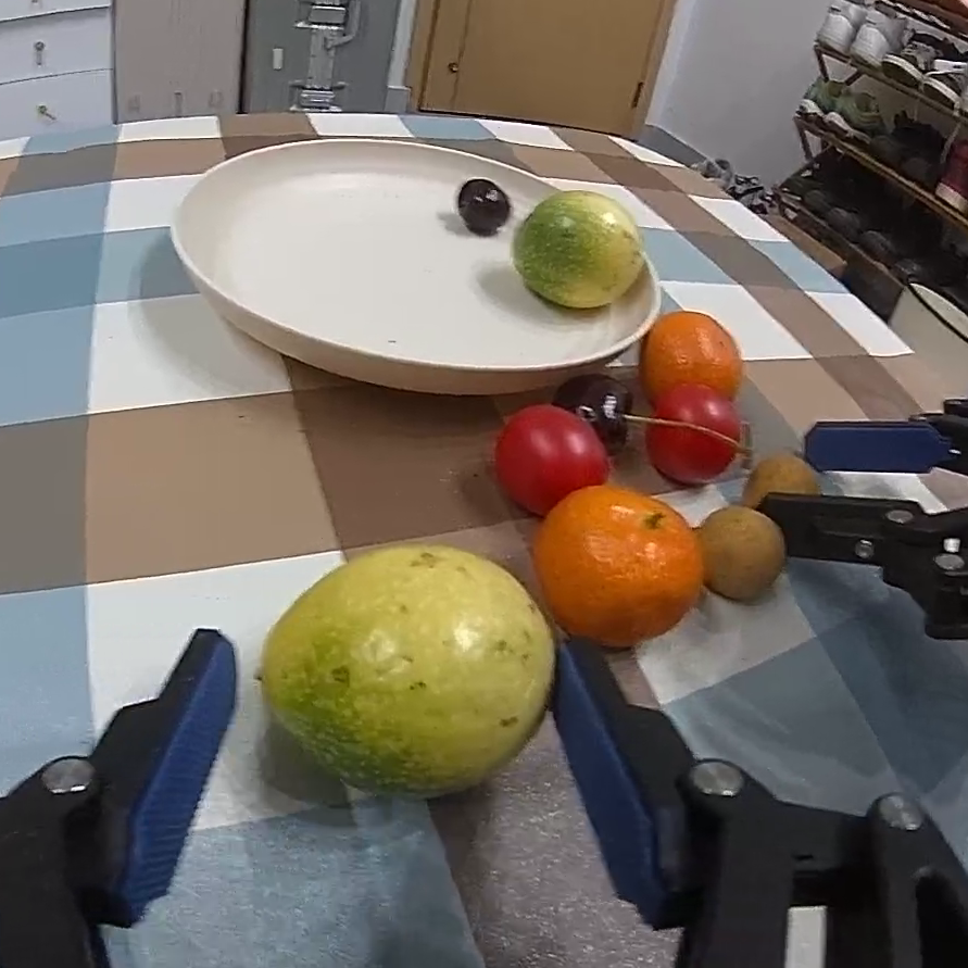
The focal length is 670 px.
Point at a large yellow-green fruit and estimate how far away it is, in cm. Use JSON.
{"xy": [412, 665], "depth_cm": 10.8}
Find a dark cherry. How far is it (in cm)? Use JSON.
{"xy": [600, 400], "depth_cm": 22.7}
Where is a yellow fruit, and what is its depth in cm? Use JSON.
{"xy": [744, 542], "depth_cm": 18.8}
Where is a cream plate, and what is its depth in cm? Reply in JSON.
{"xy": [340, 253], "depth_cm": 30.9}
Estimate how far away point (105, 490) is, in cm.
19.8
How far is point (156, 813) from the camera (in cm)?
7.3
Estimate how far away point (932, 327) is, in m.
1.006
